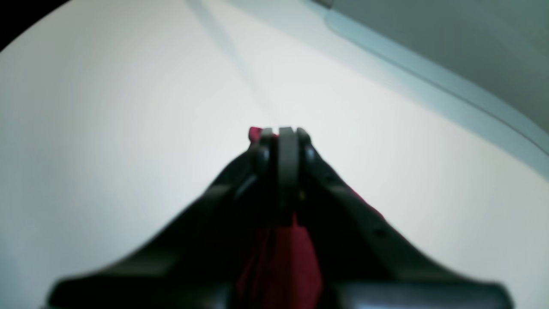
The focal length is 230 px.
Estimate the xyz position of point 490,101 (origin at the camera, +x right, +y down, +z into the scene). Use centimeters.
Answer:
(36.7, -9.6, 40.0)

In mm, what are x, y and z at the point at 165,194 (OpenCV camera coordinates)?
(-92, 30, 189)

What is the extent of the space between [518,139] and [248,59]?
447 millimetres

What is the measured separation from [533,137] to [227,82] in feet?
1.658

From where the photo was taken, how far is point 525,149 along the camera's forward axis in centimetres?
36.4

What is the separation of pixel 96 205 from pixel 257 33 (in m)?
0.277

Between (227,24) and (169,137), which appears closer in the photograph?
(169,137)

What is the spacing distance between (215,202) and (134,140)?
171mm

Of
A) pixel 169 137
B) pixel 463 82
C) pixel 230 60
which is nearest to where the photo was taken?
pixel 169 137

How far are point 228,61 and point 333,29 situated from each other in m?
0.200

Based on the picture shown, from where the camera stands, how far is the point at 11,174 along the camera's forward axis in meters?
0.167

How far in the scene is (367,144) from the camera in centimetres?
27.7

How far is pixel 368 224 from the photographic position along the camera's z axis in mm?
65

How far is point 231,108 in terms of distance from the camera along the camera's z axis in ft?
0.814

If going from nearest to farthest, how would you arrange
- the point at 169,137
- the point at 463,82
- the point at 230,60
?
the point at 169,137, the point at 230,60, the point at 463,82

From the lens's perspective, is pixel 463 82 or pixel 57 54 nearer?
pixel 57 54

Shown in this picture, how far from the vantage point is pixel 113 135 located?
0.200 meters

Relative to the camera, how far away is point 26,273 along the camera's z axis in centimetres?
14.4

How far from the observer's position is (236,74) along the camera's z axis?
27.4cm

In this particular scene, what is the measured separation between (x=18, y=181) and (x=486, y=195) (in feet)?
1.547

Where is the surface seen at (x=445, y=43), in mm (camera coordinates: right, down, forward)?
(265, -181, 367)

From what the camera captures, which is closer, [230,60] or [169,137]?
[169,137]

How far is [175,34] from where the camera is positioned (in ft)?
0.928
